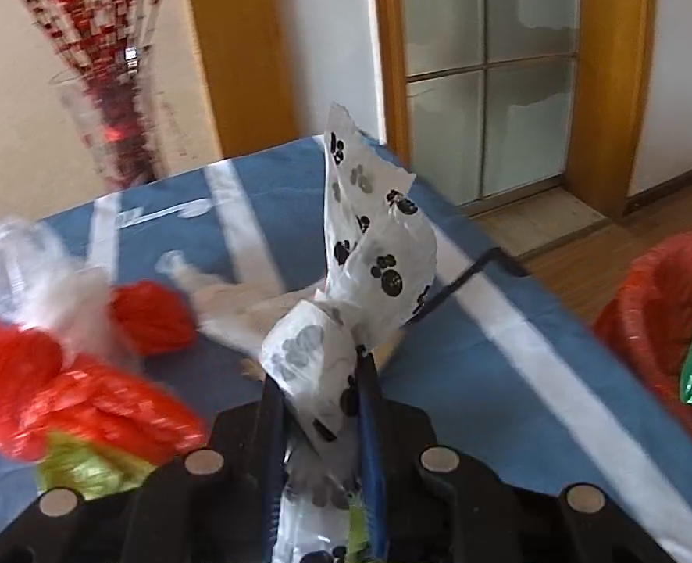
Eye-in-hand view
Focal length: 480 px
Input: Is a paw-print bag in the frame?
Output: yes
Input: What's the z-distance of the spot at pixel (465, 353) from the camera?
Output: It's about 28.2 cm away.
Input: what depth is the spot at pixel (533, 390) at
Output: 25.5 cm from the camera.
